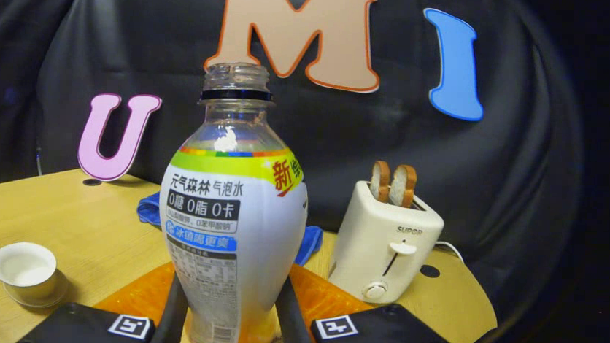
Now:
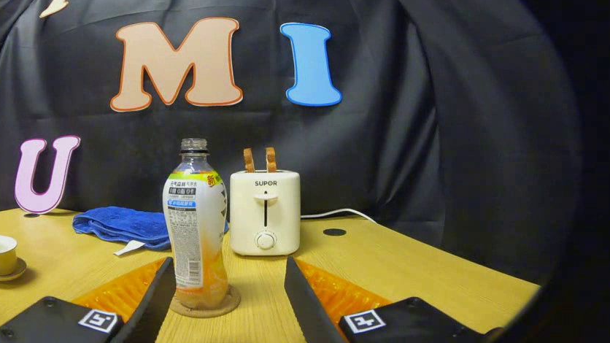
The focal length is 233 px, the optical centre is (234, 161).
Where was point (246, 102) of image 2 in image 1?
[382, 93]
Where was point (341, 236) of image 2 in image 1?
[435, 278]
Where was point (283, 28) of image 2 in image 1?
[427, 12]
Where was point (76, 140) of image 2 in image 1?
[156, 101]
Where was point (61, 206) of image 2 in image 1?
[130, 173]
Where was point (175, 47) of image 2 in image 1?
[295, 6]
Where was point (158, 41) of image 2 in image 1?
out of view
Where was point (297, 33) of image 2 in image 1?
[443, 23]
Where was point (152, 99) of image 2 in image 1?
[263, 67]
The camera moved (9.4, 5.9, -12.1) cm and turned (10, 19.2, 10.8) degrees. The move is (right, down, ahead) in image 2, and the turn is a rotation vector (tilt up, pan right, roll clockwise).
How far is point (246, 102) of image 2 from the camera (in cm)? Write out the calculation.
Same point in image 1: (382, 93)
Lens distortion: too large to triangulate
Depth ≈ 61.5 cm
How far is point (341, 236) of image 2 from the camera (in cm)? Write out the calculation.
Same point in image 1: (435, 278)
Lens distortion: too large to triangulate
Depth ≈ 46.2 cm
